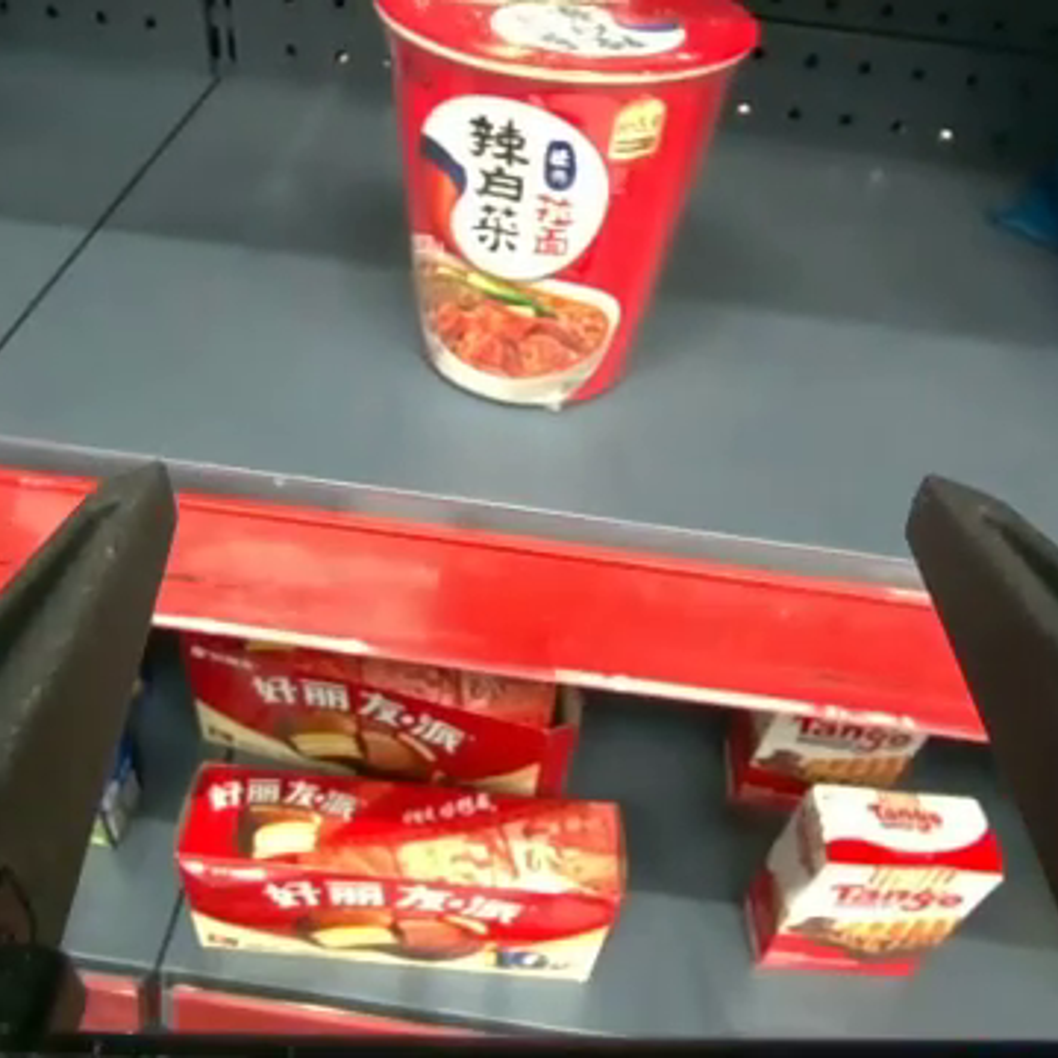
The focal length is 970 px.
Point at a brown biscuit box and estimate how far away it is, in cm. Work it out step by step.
Pixel: (345, 868)
Edge pixels: (177, 851), (621, 896)
Span in pixels = √((621 − 177)² + (896 − 851)²) = 446 px
Actual span ≈ 24.0 cm
Depth = focal length × actual span / span in pixels = 970 × 24.0 / 446 = 52.2 cm
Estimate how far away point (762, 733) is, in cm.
63.1
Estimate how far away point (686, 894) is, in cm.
62.9
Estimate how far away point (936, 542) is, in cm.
11.8
